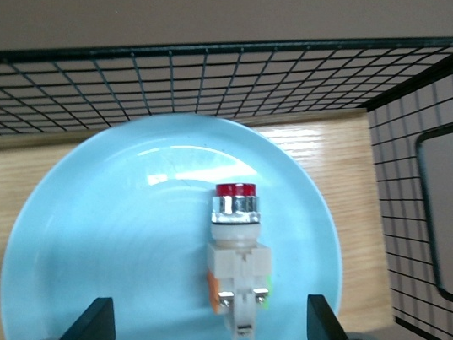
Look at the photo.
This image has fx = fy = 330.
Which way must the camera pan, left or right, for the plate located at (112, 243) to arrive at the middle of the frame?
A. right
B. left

B. left

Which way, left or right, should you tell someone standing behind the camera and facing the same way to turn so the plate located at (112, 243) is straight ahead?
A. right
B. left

B. left

